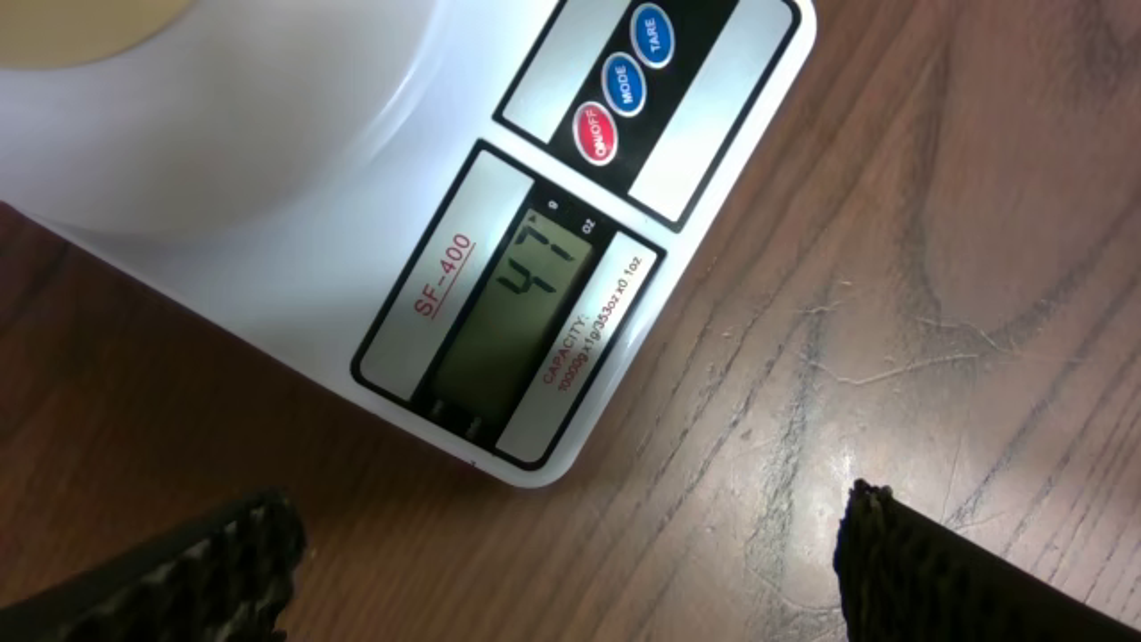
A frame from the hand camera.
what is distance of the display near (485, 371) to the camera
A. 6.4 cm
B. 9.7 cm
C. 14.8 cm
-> C
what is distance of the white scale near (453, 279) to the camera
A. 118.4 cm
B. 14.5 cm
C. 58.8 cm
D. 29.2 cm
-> B
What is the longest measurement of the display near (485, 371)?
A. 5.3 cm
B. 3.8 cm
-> A
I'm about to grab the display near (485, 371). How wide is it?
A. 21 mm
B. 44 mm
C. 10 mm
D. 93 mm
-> A
